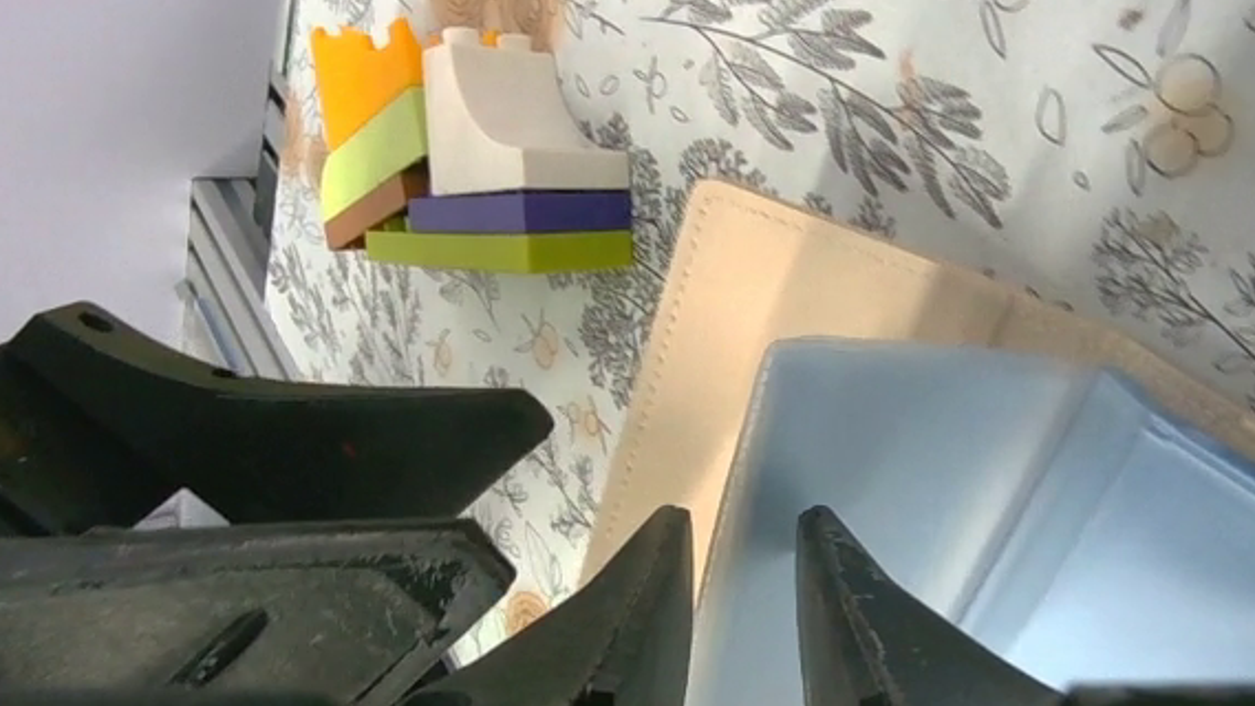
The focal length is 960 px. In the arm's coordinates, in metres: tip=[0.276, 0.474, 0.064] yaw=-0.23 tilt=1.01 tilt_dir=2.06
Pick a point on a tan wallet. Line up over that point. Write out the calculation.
Tan wallet: pixel (929, 303)
Where the gripper would land: (742, 525)
Offset right in the image ≈ -0.004 m
Offset up in the image ≈ 0.032 m
Image right, in the arm's axes = (cos(yaw), sin(yaw)) = (cos(-0.23), sin(-0.23)) = (0.974, -0.228)
Image up, in the arm's axes = (-sin(yaw), cos(yaw)) = (0.228, 0.974)
Move = offset right × image right + offset up × image up = -0.004 × (0.974, -0.228) + 0.032 × (0.228, 0.974) = (0.003, 0.032) m
Goal = tip + move = (0.276, 0.474) + (0.003, 0.032) = (0.279, 0.506) m
Distance to move = √(0.003² + 0.032²) = 0.032 m
Lined up before moving (within 0.02 m)? 0.032 ≥ 0.02, so no
